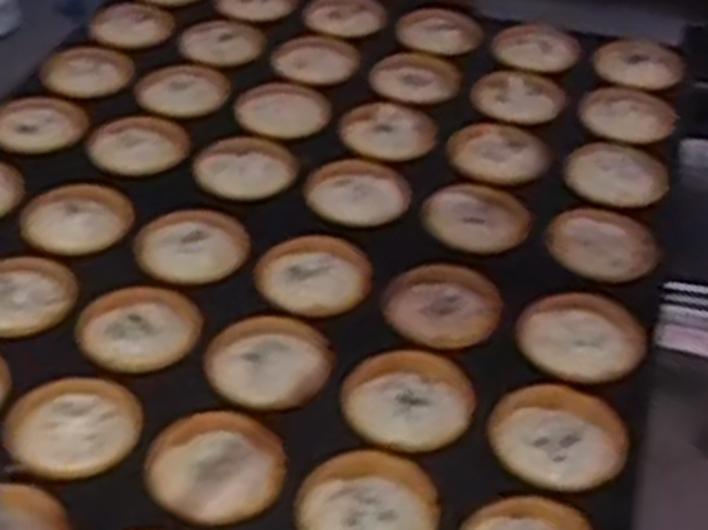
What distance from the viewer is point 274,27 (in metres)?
1.26

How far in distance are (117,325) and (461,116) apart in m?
0.43

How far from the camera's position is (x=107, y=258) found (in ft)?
3.00

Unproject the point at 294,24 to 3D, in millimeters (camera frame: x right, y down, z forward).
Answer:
(-65, -262, 1267)

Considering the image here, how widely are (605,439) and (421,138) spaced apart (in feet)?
1.22

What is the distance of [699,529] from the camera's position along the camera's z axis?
1.95 m

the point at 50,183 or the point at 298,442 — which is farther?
the point at 50,183

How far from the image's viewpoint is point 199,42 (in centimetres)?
120.0

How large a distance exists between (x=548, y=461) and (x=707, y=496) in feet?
4.20

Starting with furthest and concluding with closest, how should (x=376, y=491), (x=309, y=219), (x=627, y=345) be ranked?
(x=309, y=219) → (x=627, y=345) → (x=376, y=491)

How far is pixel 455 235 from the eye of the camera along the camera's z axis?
0.97 m

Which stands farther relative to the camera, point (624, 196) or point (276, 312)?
point (624, 196)

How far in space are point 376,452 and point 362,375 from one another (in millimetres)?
73

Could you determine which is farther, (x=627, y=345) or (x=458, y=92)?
(x=458, y=92)

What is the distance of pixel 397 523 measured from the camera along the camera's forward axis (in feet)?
2.37

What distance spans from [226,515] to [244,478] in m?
0.03

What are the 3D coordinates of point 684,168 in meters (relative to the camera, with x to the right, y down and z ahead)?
(0.636, -0.188, 2.307)

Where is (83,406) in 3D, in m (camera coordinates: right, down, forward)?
(-0.180, 0.094, 0.782)

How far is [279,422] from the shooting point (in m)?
0.79

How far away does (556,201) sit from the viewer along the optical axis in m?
1.04

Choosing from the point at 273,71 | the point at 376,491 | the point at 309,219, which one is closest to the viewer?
the point at 376,491

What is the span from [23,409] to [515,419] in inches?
13.05

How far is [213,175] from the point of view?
101.8 centimetres
